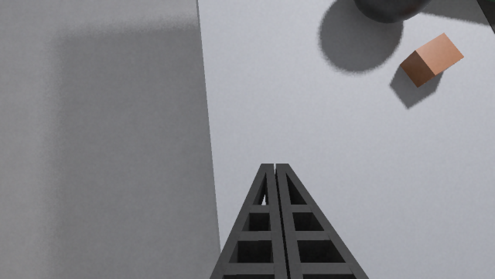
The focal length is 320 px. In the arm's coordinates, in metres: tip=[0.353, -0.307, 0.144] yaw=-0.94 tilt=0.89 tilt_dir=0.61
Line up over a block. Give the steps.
Block: at (431, 60)
Where the gripper would land, going straight down: (256, 194)
Offset right in the picture: about 0.135 m
Offset up in the picture: about 0.100 m
Picture right, in the arm's axes = (cos(yaw), sin(yaw)) = (cos(-0.94), sin(-0.94)) = (0.590, -0.808)
Picture up, in the arm's axes = (-sin(yaw), cos(yaw)) = (0.808, 0.590)
Move = offset right * picture right + offset up * picture up = 0.135 * (0.590, -0.808) + 0.100 * (0.808, 0.590) = (0.160, -0.050) m
Goal = tip + move = (0.353, -0.307) + (0.160, -0.050) = (0.513, -0.357) m
Distance to move = sqrt(0.160^2 + (-0.050)^2) = 0.168 m
Lined up already (within 0.02 m)? 0.168 >= 0.02, so no
